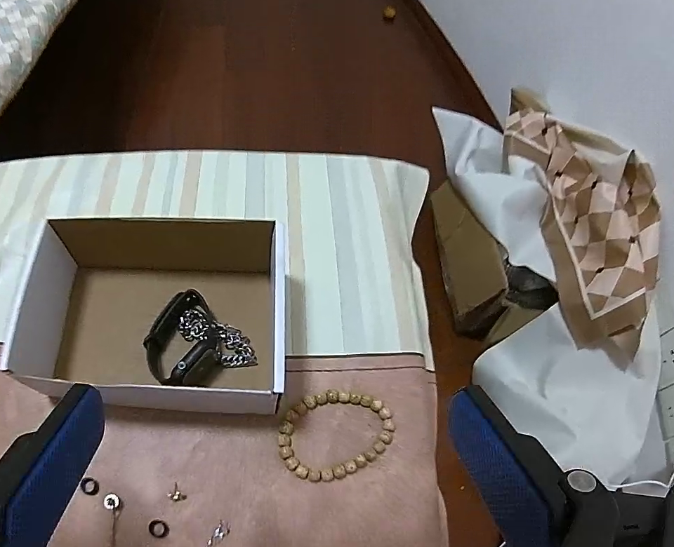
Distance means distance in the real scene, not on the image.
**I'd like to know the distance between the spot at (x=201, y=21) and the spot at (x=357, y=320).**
141.5 cm

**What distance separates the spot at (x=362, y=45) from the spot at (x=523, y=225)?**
93.7 cm

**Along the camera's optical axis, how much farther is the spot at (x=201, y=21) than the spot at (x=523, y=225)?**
55.8 cm

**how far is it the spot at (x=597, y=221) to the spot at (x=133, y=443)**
71.3 cm

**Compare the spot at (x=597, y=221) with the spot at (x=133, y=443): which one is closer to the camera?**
the spot at (x=133, y=443)

